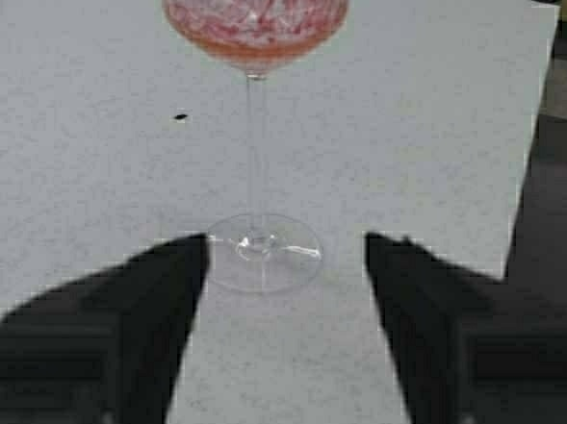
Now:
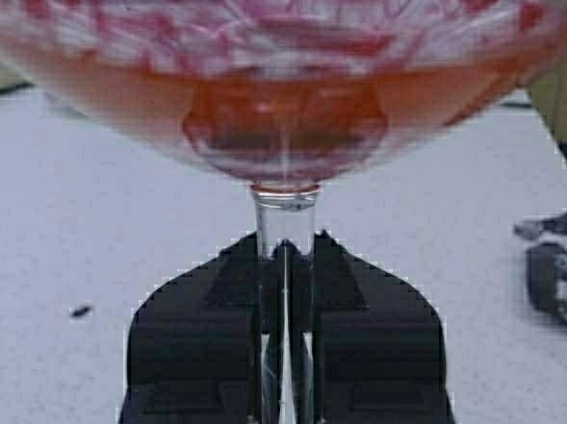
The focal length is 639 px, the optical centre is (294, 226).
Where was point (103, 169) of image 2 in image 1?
hidden
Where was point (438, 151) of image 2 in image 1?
[452, 37]
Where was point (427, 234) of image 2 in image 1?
[406, 101]
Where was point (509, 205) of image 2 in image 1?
[477, 86]
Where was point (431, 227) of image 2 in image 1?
[411, 96]
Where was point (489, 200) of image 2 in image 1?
[464, 81]
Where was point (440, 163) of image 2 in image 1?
[447, 48]
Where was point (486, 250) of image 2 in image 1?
[439, 116]
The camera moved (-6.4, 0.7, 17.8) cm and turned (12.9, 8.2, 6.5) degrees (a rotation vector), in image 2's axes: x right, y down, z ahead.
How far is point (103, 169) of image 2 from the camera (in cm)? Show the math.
In image 1: hidden, so can't triangulate
Estimated depth ≈ 47.7 cm
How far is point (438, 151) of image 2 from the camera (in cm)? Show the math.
In image 1: (452, 37)
Lens distortion: small
With the camera's turn undone = (452, 37) rotated by (-12.9, -8.2, -6.5) degrees = (340, 178)
Disparity in x = 340 - 438 = -98 px
Pixels from centre = 340 - 294 = 46 px
Depth = (focal length * move right - pixels from centre * move ahead) / disparity = (639 * (-6.4) - 46 * 17.8) / (-98) = (-4089.6 - 818.8) / (-98) = -4908.4 / (-98) = 50.1 cm
